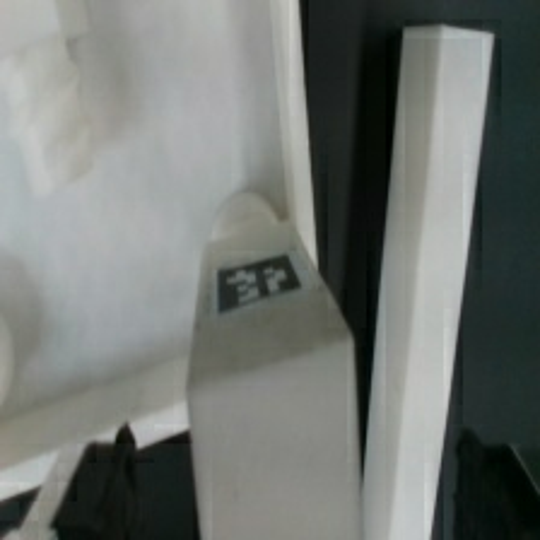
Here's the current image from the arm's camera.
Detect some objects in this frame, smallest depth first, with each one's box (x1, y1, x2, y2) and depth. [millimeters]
1. white rectangular box: [188, 224, 362, 540]; 67 mm
2. crumpled white object: [2, 34, 92, 195]; 123 mm
3. long white bar: [364, 27, 492, 540]; 134 mm
4. white tray: [0, 0, 316, 499]; 150 mm
5. white round object: [0, 316, 14, 407]; 153 mm
6. white round object: [212, 193, 277, 241]; 158 mm

